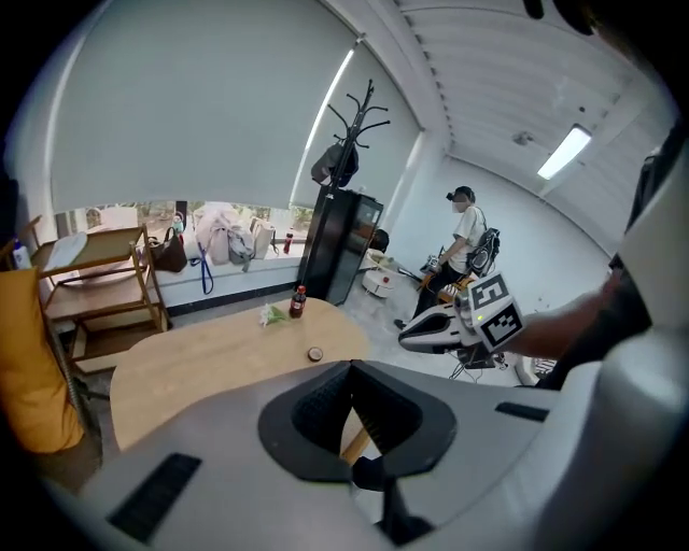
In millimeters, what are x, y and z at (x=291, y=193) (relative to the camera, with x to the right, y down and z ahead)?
(-465, -721, 1287)

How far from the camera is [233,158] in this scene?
2.662 feet

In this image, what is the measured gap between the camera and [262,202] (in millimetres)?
1152

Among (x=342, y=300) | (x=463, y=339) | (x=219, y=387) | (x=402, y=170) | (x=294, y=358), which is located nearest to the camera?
(x=463, y=339)

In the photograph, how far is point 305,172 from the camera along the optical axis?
126.2 centimetres

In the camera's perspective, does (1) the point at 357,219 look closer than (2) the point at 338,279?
Yes

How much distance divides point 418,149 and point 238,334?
3.114 meters

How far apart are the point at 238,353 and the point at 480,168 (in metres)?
4.090

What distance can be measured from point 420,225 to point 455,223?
0.683m

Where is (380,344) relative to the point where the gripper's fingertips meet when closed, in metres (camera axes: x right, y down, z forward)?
(0.313, 0.569, 1.292)

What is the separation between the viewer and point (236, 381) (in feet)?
1.275

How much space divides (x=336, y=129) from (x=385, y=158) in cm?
87.2

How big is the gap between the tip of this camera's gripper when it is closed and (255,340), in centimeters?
57.9

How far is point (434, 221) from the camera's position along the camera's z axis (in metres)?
2.855

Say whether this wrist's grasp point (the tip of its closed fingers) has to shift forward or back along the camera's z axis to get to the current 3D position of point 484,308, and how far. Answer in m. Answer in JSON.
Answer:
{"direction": "forward", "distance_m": 0.056}

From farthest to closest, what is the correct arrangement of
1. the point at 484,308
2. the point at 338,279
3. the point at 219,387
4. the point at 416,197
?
the point at 416,197 → the point at 338,279 → the point at 219,387 → the point at 484,308

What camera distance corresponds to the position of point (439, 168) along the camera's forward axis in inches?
103.07

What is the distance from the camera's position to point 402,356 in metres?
1.352

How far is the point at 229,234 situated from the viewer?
913mm

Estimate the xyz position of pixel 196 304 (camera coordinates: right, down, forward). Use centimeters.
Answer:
(-106.0, 19.8, 92.3)

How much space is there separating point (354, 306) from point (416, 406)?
1767 mm

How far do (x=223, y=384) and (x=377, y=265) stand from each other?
6.327 feet

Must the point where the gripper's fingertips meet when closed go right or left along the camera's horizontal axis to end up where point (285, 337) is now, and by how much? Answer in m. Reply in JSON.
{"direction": "left", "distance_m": 0.245}

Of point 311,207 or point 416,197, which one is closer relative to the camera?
point 311,207

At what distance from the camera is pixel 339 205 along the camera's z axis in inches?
41.59

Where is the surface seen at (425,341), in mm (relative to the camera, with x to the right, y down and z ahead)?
(125, 102, 230)

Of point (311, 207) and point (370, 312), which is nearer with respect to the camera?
point (311, 207)
